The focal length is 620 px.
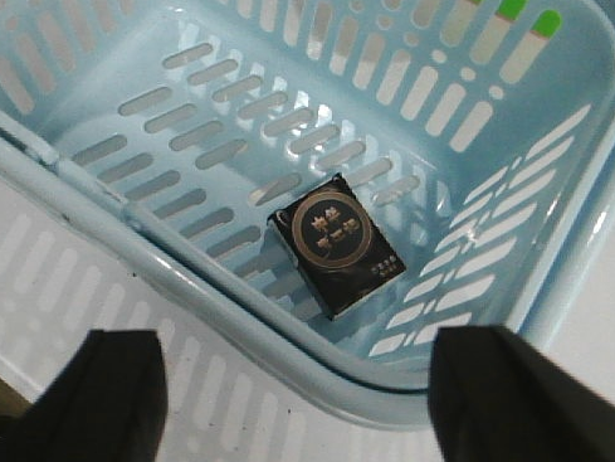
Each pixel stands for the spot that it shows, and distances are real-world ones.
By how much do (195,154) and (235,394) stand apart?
0.157 metres

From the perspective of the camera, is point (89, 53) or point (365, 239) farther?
point (89, 53)

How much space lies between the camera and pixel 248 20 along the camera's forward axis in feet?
1.393

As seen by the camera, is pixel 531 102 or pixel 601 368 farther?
pixel 601 368

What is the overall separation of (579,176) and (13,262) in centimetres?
32.2

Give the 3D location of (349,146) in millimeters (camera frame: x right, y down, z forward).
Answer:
(29, -58, 426)

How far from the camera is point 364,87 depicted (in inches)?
16.19

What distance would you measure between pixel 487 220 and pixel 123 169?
0.230 meters

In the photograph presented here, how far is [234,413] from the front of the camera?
37.0 centimetres

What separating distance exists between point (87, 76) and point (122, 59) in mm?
28

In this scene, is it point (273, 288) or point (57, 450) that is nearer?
point (57, 450)

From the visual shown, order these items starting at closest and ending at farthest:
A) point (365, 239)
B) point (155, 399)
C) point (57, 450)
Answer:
point (57, 450) < point (155, 399) < point (365, 239)

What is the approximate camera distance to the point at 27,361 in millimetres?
366

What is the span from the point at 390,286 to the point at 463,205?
6.9 centimetres

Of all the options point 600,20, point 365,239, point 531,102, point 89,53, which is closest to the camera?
point 600,20

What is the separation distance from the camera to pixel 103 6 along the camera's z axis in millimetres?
387

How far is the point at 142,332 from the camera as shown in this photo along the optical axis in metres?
0.110

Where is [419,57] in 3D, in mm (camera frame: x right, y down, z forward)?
(65, -102, 363)

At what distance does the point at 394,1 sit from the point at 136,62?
18.8 cm

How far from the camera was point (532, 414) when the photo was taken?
89 mm

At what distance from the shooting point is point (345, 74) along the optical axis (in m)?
0.413

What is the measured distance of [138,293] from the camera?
15.19 inches

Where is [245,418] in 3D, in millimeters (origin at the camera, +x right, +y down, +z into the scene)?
(-37, 110, 370)
